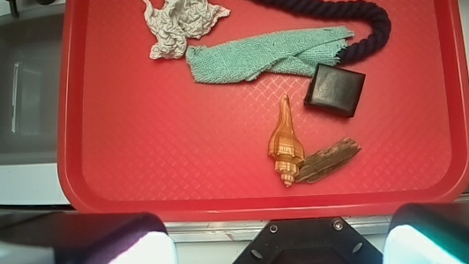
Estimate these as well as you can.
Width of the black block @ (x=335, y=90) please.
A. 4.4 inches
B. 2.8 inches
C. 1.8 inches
C
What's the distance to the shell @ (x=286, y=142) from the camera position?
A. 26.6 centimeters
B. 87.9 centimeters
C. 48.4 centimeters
A
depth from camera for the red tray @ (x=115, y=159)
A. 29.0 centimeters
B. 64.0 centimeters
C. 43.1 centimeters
A
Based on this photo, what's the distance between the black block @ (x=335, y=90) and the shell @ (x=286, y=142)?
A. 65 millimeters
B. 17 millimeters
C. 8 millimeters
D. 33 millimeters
A
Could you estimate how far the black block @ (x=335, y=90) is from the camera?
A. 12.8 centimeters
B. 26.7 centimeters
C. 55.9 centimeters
B
